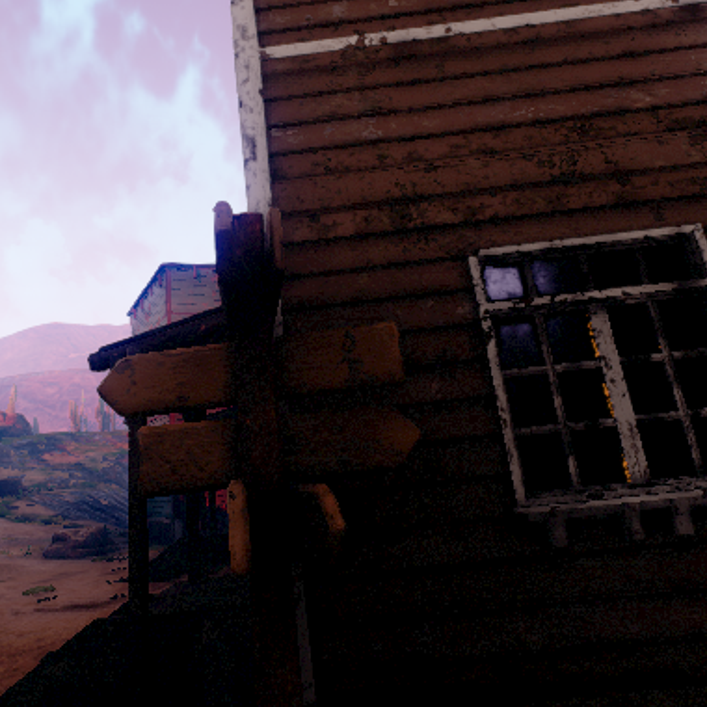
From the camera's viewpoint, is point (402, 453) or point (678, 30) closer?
point (402, 453)

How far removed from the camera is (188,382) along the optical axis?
263 centimetres

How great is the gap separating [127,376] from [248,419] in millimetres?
650

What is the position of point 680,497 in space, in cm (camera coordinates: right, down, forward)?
(168, 72, 339)

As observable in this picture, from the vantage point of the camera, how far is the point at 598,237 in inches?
145

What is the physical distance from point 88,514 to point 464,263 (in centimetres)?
3783

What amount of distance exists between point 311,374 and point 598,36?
10.7 ft

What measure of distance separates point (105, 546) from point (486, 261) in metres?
24.8

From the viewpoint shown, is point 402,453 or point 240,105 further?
point 240,105

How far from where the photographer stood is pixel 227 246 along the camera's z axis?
1.71 meters

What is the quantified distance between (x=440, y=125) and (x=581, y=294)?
4.62 feet

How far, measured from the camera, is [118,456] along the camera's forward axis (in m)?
50.5

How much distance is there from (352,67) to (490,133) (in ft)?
3.46

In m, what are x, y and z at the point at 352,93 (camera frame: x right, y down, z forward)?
(-0.01, -1.79, 3.90)

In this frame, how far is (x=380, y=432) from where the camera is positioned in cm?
265

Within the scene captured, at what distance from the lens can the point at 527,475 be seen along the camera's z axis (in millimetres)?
3664

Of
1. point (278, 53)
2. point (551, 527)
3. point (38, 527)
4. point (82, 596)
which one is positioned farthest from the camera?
point (38, 527)

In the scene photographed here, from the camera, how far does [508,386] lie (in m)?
3.74

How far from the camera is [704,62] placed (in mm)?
3934

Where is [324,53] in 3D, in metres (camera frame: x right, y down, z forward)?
(-0.21, -2.13, 3.95)

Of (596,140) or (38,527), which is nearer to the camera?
(596,140)

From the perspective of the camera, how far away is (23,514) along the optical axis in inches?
1312

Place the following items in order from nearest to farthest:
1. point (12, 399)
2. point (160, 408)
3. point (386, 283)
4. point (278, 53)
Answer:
point (160, 408)
point (386, 283)
point (278, 53)
point (12, 399)
